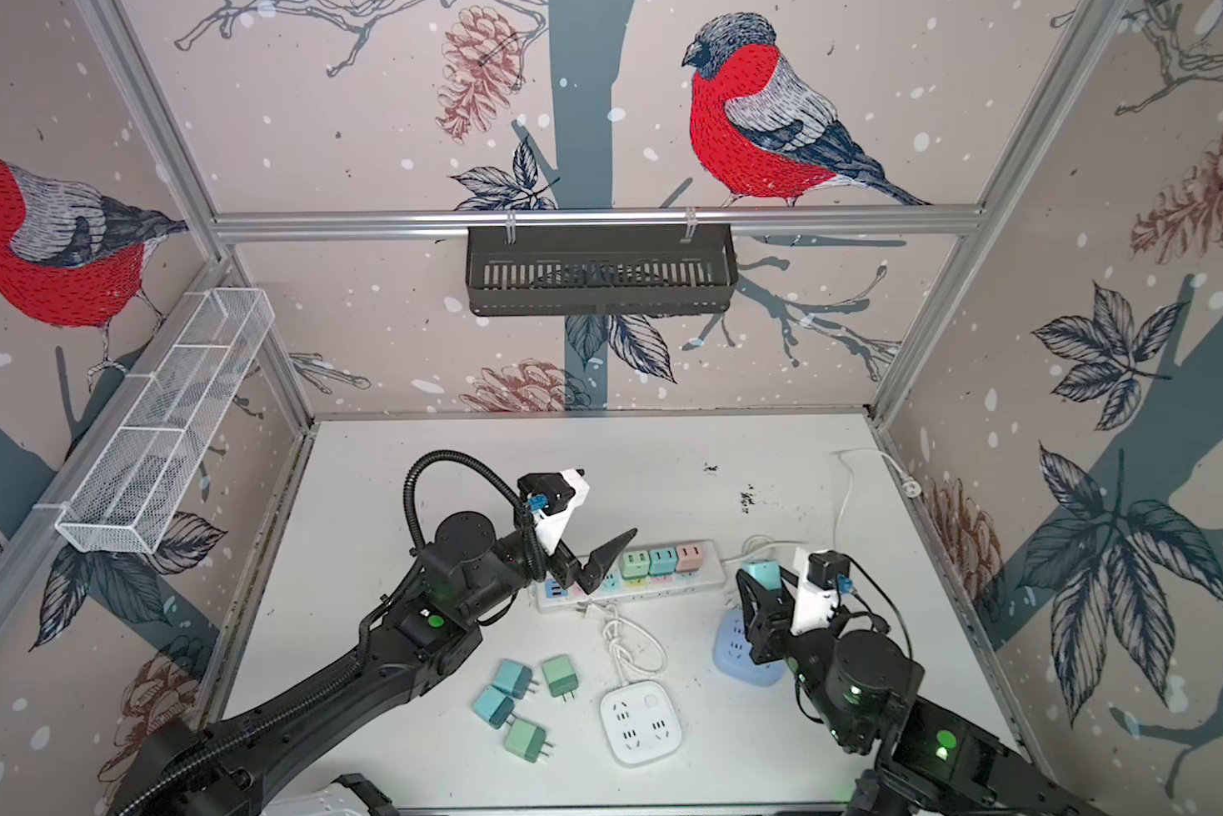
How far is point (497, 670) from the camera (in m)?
0.894
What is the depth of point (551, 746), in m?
0.824
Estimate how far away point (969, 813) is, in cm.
50.2
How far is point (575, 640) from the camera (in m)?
0.932
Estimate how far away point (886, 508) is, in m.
1.069
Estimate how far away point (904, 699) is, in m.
0.500
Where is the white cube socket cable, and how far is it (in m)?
(631, 643), 0.924 m
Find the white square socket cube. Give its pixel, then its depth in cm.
(641, 720), 82.4 cm
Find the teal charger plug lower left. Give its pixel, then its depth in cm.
(495, 707), 84.1 cm
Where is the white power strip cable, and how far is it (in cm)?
(912, 489), 114.4 cm
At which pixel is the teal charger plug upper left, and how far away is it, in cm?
(514, 678), 87.1 cm
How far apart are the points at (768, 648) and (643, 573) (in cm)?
32.0
